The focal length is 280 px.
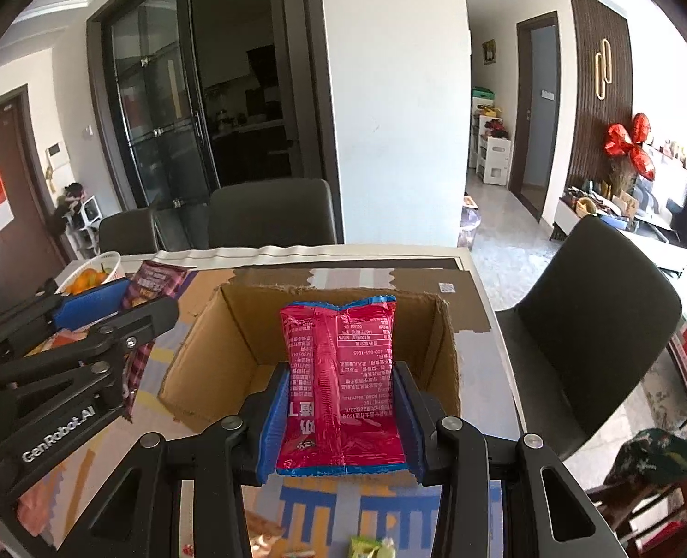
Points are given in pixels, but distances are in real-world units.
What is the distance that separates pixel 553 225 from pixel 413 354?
2.430 m

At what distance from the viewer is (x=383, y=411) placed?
10.2 cm

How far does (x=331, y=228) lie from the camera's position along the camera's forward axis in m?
0.724

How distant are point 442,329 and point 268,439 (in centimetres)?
19.7

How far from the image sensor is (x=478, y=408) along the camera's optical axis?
11.92 inches

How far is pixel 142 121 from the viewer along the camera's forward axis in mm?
1256

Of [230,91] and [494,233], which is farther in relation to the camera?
[230,91]

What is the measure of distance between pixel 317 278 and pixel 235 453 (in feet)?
1.587

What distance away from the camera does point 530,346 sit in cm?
62.1

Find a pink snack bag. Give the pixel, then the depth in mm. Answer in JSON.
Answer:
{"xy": [340, 386], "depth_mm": 107}

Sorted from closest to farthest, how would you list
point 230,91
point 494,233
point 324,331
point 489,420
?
point 324,331, point 489,420, point 494,233, point 230,91

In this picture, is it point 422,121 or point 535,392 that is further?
point 422,121

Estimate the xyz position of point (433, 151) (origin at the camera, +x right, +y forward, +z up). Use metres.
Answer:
(0.404, 1.149, 0.579)

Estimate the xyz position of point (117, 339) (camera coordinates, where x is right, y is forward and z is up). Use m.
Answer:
(-0.091, 0.085, -0.023)

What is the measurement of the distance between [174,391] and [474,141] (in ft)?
13.311

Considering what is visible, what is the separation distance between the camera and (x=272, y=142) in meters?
3.015

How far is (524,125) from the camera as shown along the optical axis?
2.405 meters

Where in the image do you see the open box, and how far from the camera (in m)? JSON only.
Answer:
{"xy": [240, 345], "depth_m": 0.332}

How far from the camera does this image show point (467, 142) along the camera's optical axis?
1.092 meters
